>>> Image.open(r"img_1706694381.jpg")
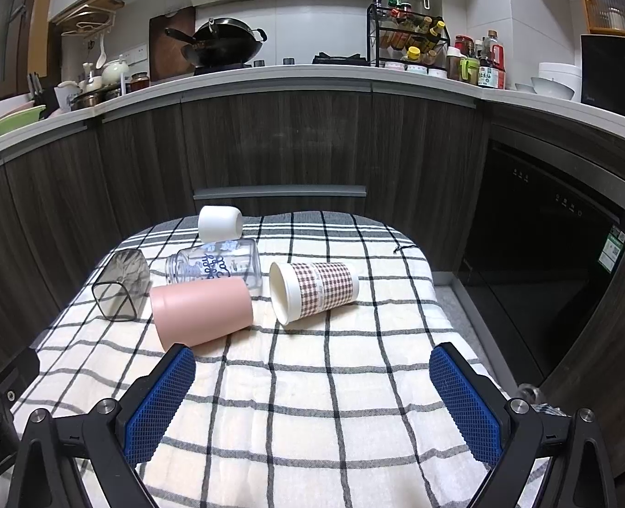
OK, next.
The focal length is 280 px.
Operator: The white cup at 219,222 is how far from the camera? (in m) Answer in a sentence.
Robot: The white cup at 219,222 sits about 0.45 m away.
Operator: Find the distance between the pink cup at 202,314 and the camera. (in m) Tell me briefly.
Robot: Around 0.27 m.
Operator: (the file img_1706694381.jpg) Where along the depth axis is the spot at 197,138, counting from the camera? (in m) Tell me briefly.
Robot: Estimated at 0.81 m.
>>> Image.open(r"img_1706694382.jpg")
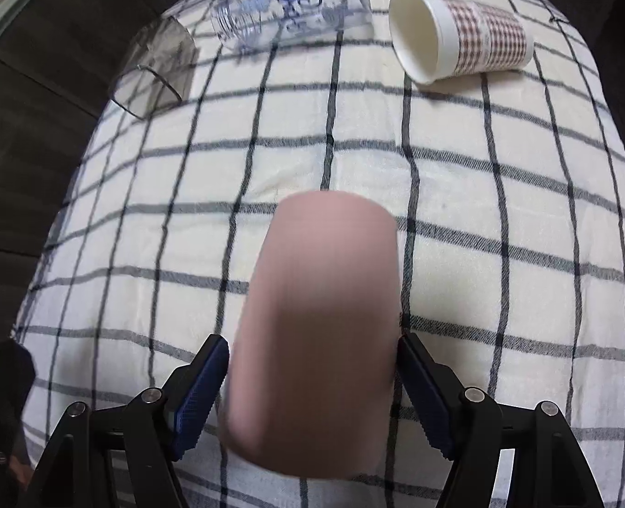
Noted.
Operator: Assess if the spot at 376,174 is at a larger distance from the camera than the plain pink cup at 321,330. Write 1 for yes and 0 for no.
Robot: 1
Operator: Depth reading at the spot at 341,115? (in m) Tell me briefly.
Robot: Maybe 0.18 m.
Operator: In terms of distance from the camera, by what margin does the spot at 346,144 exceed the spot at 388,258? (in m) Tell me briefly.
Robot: About 0.06 m.
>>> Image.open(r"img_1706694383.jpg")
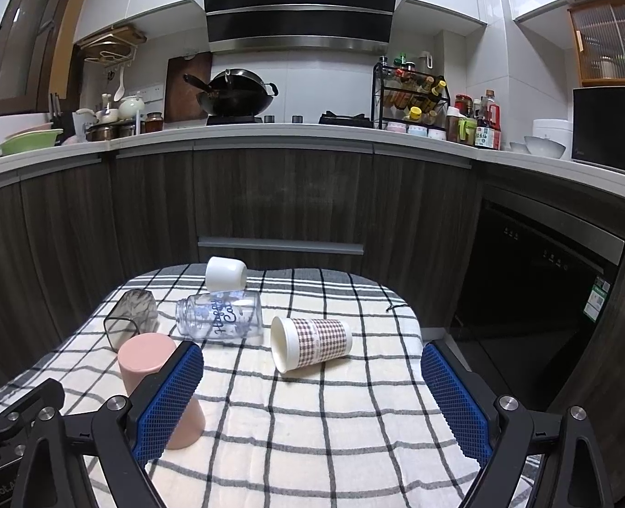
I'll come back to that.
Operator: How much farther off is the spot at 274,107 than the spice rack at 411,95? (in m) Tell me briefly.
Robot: Roughly 0.19 m.
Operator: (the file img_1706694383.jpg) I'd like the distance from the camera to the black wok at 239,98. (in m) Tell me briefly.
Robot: Around 0.96 m.
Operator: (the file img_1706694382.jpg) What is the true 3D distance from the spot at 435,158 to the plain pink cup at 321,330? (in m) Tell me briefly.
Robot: Just about 0.13 m.
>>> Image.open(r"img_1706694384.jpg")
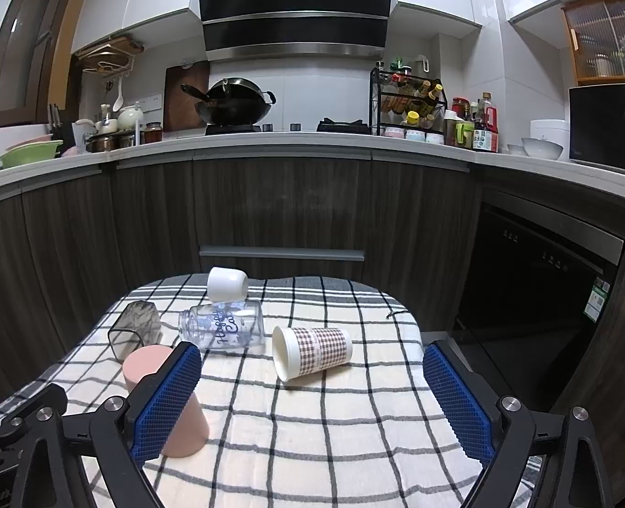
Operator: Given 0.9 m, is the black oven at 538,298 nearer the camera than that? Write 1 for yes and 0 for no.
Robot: 1
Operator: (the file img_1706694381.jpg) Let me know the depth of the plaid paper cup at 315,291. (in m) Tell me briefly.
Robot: 0.31 m from the camera.
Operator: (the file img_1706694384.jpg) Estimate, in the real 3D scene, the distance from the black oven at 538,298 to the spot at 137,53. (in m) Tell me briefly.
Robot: Approximately 2.04 m.
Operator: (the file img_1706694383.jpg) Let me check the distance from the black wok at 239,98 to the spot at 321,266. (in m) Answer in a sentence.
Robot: My estimate is 0.73 m.
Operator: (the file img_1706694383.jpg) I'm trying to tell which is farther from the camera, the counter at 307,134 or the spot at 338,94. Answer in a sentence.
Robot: I'd go with the spot at 338,94.
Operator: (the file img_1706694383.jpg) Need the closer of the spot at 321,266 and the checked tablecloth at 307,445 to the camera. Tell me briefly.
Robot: The checked tablecloth at 307,445.
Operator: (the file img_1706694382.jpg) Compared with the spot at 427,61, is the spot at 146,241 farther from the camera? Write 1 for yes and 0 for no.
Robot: 1
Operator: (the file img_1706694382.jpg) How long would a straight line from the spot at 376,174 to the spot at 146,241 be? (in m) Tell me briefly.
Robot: Best guess: 0.18 m.
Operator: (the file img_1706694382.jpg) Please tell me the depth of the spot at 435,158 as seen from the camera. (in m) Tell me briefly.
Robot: Somewhere near 0.16 m.
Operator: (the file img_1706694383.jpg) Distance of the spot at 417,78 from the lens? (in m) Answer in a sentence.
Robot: The depth is 1.03 m.
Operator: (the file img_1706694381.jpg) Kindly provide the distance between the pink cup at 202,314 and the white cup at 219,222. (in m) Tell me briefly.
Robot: Somewhere around 0.22 m.
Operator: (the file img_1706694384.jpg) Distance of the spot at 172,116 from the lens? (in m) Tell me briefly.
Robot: 1.29 m from the camera.
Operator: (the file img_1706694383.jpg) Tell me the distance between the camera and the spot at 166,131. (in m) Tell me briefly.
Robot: About 0.80 m from the camera.
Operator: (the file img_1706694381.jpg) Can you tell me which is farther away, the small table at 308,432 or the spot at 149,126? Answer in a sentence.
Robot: The spot at 149,126 is deeper.
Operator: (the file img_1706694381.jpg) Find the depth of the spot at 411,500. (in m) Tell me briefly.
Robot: Estimated at 0.15 m.
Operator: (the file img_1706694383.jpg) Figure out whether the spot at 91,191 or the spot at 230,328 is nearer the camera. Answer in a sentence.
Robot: The nearer one is the spot at 230,328.
